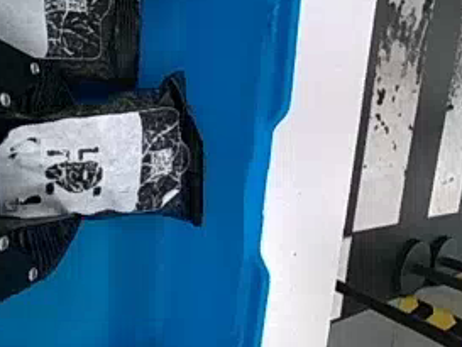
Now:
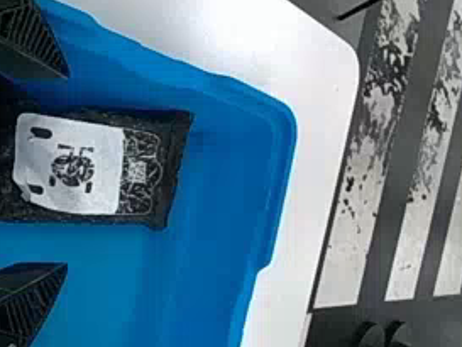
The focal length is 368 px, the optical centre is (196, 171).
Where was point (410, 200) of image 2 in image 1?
[449, 108]
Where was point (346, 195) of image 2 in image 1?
[377, 109]
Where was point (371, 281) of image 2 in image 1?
[412, 199]
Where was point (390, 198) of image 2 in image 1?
[426, 109]
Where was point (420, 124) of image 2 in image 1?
[457, 20]
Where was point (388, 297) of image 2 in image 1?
[431, 213]
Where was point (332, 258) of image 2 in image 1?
[368, 178]
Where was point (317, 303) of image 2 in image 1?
[355, 227]
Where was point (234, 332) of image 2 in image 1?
[251, 216]
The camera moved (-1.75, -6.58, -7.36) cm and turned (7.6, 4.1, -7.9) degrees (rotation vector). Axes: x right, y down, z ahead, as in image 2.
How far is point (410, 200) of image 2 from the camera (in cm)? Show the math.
In image 1: (449, 108)
Lens distortion: small
Without the rotation = (449, 108) rotated by (-7.6, -4.1, 7.9) degrees = (413, 191)
Parallax in y = 191 - 200 = -9 px, too small to triangulate
Depth ≈ 223.0 cm
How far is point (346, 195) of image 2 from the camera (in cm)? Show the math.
In image 1: (377, 109)
Lens distortion: small
Without the rotation = (377, 109) rotated by (-7.6, -4.1, 7.9) degrees = (347, 182)
Parallax in y = 182 - 195 = -13 px
Pixels from centre = 182 - 171 = 11 px
Depth = (focal length * move down - pixels from centre * move ahead) / parallax = (368 * (-6.58) - 11 * (-7.36)) / (-13) = (-2421.44 - (-80.96)) / (-13) = -2340.48 / (-13) = 180.0 cm
